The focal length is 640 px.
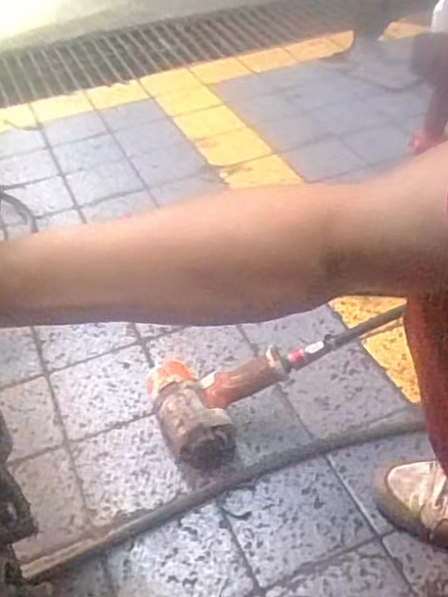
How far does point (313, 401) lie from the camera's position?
912 millimetres

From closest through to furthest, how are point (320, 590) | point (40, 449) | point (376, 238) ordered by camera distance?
1. point (376, 238)
2. point (320, 590)
3. point (40, 449)

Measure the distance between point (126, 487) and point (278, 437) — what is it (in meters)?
0.21

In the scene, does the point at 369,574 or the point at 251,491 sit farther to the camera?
the point at 251,491

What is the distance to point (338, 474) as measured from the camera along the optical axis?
0.82m

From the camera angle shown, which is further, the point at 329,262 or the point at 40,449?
the point at 40,449

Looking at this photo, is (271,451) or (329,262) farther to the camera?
(271,451)

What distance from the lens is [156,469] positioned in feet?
2.79

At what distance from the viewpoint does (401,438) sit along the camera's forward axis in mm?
846

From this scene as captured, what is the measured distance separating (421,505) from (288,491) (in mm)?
169

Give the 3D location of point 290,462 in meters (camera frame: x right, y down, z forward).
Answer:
(0.088, 0.219, 0.834)

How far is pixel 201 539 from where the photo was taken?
76.2 centimetres

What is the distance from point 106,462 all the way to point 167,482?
0.10 metres

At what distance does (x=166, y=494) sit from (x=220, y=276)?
1.563 ft

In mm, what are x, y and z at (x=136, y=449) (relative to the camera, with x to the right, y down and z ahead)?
(-121, 210, 880)

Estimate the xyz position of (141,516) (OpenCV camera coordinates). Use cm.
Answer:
(-10.5, 27.6, 79.6)

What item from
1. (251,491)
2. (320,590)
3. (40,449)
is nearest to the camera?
(320,590)

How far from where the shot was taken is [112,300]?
1.352 ft

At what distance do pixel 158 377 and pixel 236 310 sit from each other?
48.1cm

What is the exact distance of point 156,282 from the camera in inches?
16.45

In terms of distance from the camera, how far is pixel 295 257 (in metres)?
0.44

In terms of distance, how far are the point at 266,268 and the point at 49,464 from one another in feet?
1.90

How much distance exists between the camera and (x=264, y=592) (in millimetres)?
704
